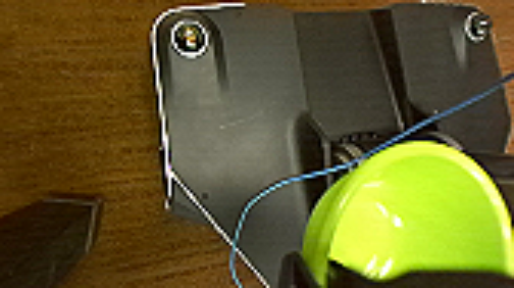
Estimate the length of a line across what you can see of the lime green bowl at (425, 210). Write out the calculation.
Physical span ≈ 8.7 cm
Endpoints: (310, 218), (503, 205)
Span in the image = sqrt((503 - 310)^2 + (218 - 205)^2) = 193 px
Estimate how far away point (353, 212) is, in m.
0.15
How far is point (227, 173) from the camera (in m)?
0.41
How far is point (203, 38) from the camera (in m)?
0.42
